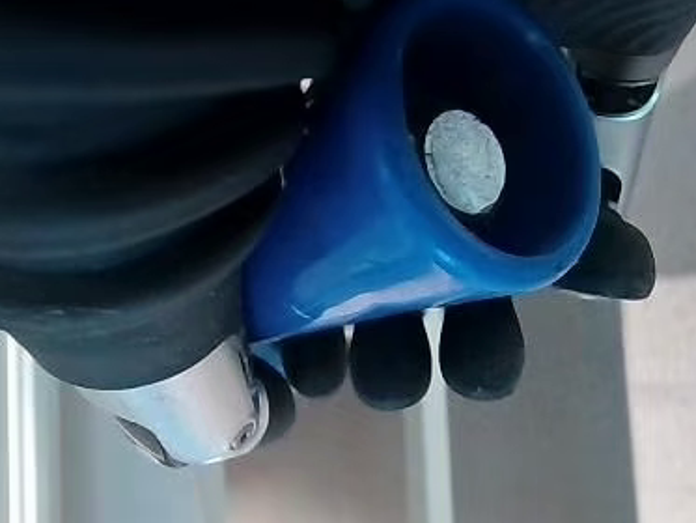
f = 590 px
Input: What's the depth of pixel (x=622, y=264) in this frame?
Output: roughly 123 millimetres
Input: How far is pixel (x=81, y=348) from where the picture was taken?
Output: roughly 74 millimetres
Input: I need the actual distance from pixel (x=586, y=30) to pixel (x=392, y=137), not the on-screen one.
Output: roughly 48 millimetres
Input: distance between pixel (x=219, y=365) and pixel (x=622, y=264)?
Output: roughly 87 millimetres
Input: Estimate the distance between the camera and pixel (x=336, y=88).
Output: roughly 67 millimetres
Input: which of pixel (x=219, y=365) and pixel (x=392, y=137) does the camera see from farther away
Output: pixel (x=219, y=365)
Input: i need the depth for pixel (x=586, y=30)
Output: roughly 92 millimetres
